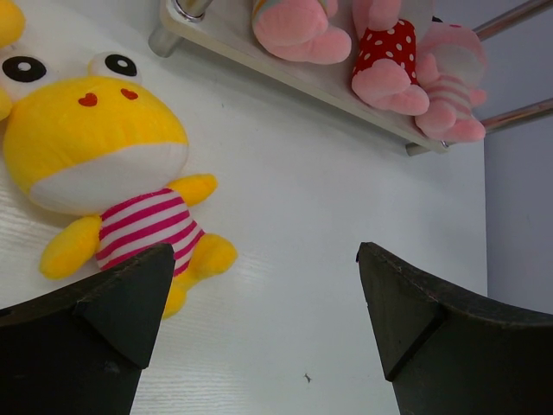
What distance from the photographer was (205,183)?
0.28m

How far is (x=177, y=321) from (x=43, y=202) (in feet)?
0.49

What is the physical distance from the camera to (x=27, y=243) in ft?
0.79

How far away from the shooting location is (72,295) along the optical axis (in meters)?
0.09

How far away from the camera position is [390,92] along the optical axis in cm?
36.9

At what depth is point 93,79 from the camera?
0.739 feet

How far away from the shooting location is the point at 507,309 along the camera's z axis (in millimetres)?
75

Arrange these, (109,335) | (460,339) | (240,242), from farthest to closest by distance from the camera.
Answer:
(240,242) → (109,335) → (460,339)

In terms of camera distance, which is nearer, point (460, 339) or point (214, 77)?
point (460, 339)

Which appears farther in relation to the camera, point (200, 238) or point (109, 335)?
point (200, 238)

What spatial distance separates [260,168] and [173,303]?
0.20m

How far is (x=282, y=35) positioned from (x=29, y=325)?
0.925ft

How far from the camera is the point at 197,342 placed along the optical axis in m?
0.31

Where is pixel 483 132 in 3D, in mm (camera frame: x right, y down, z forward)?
(285, -111, 466)

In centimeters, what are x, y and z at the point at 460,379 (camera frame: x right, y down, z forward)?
(3.8, 3.5, 7.0)

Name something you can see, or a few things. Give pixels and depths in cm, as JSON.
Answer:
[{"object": "yellow pink-striped toy", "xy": [113, 165], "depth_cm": 21.6}]

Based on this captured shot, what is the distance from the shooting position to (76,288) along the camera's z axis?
0.304 feet

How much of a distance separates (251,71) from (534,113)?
394 mm
